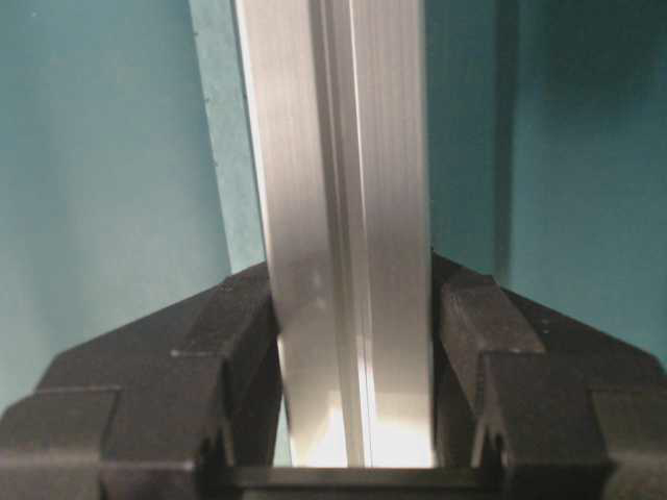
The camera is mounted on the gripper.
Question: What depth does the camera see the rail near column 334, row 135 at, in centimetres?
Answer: approximately 11.1 cm

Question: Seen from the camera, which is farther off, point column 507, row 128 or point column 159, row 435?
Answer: point column 507, row 128

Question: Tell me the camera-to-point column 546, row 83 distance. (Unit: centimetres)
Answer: approximately 19.7 cm

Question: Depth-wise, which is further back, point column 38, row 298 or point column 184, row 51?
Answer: point column 38, row 298

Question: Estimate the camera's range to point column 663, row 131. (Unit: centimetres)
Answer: approximately 20.1 cm

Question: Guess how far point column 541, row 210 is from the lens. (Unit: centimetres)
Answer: approximately 21.2 cm

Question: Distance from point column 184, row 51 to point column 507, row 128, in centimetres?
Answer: approximately 9.8 cm

